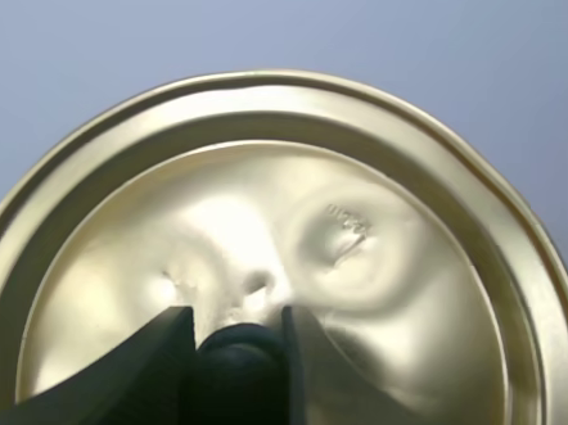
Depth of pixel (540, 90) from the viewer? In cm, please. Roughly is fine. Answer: 35 cm
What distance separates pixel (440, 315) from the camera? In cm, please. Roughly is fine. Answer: 15 cm
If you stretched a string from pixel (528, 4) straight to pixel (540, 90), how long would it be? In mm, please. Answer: 60 mm
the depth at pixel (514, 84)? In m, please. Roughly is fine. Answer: 0.35 m
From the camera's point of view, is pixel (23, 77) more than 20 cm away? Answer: Yes
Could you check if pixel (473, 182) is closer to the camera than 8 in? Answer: Yes
